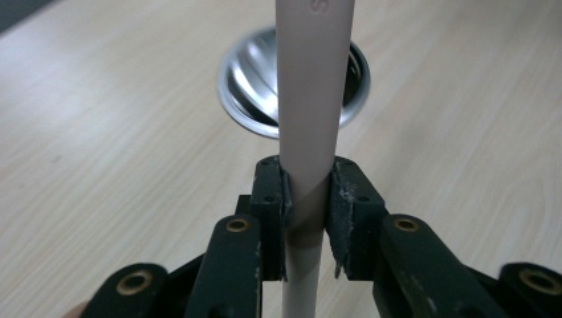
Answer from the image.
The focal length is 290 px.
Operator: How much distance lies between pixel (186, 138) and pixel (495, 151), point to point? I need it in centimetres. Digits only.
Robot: 26.0
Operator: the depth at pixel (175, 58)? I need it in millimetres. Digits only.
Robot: 302
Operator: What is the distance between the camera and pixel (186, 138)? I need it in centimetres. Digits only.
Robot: 25.5
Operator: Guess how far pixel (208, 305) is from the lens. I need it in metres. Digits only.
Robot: 0.048
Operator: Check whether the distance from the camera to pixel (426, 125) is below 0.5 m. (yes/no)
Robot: Yes
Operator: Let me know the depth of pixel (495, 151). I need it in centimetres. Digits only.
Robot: 23.3
